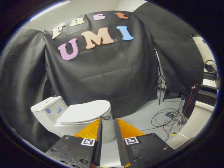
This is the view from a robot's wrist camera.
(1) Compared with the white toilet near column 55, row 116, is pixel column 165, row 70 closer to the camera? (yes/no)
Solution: No.
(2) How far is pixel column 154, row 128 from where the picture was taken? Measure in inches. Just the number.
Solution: 20.4
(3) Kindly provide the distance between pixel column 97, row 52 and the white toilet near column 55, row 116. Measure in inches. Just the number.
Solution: 32.9
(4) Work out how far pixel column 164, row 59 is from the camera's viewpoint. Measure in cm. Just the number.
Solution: 77.8
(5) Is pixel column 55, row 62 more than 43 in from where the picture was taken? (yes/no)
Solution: No.
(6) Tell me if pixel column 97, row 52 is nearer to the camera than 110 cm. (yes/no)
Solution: Yes.
